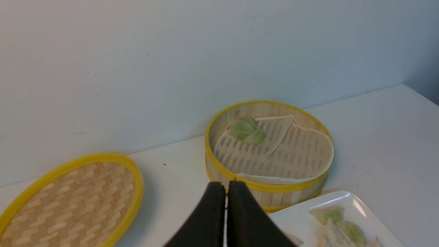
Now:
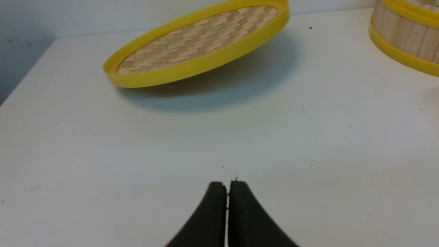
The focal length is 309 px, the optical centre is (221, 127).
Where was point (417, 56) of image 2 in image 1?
hidden
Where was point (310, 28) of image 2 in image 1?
[164, 164]
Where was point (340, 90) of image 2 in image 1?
hidden
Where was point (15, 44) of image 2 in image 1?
out of view
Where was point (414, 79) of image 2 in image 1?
hidden
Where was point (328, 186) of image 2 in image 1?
out of view
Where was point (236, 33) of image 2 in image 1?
[104, 195]
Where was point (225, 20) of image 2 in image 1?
[92, 174]
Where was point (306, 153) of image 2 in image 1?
out of view
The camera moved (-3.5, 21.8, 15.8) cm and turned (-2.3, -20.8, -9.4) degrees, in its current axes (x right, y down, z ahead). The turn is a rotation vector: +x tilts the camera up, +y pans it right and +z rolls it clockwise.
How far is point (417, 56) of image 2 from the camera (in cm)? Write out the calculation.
Match in image 1: hidden, so can't triangulate
Depth by eye: about 39.0 cm
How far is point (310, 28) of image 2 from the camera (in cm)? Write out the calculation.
Match in image 1: (164, 164)
Lens distortion: small
With the camera's turn undone = (164, 164) rotated by (2.3, 20.8, 9.4) degrees = (273, 151)
Disparity in y = 151 - 28 = 123 px
Pixels from centre = 151 - 127 = 24 px
Depth = (focal length * move down - pixels from centre * move ahead) / disparity = (309 * 21.8 - 24 * 15.8) / 123 = (6736.2 - 379.2) / 123 = 6357 / 123 = 51.7 cm
